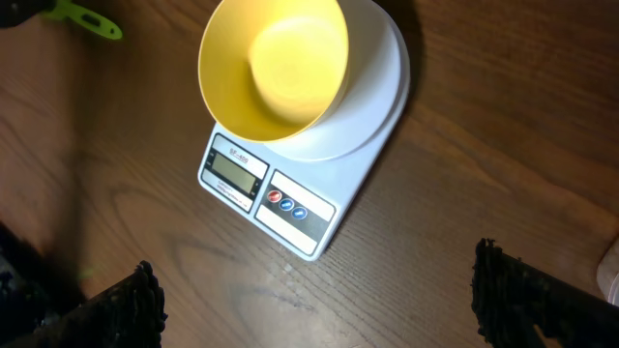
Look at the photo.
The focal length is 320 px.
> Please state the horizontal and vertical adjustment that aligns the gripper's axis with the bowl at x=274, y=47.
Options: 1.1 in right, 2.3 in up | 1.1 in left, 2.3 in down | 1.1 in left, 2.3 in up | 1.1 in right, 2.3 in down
1.1 in left, 2.3 in up
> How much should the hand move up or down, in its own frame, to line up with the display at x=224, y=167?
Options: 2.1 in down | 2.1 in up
2.1 in down
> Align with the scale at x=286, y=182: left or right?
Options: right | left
left
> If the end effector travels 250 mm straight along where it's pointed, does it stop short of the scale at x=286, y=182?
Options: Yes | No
No
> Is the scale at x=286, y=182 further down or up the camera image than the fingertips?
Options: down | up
up
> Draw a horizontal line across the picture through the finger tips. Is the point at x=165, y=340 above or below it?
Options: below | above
below
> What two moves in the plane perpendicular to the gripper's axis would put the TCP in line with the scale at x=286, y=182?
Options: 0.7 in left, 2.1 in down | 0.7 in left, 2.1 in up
0.7 in left, 2.1 in down
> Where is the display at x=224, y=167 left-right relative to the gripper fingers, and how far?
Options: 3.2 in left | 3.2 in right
3.2 in left
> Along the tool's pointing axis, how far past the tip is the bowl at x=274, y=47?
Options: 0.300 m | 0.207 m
0.207 m
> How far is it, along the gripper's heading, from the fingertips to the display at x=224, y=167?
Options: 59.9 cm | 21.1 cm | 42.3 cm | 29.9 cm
21.1 cm
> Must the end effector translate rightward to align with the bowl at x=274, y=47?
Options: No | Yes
No
